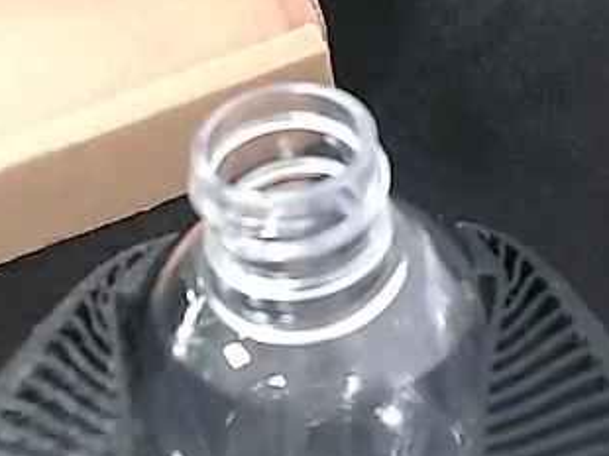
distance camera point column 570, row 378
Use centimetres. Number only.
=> 9.9
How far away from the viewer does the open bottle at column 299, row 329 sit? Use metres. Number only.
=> 0.106
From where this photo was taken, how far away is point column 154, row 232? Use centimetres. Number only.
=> 22.8
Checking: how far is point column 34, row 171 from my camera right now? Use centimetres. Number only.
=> 18.6
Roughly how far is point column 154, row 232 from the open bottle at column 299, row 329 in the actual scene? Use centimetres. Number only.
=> 12.8
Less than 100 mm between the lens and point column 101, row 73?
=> No
